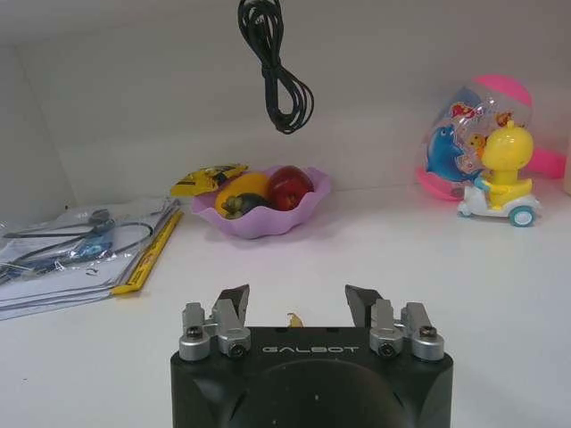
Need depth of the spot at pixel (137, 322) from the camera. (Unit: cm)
35.8 cm

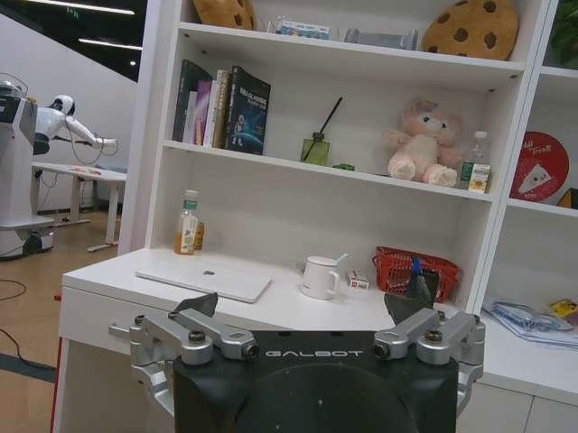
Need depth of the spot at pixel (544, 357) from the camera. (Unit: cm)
78.4 cm

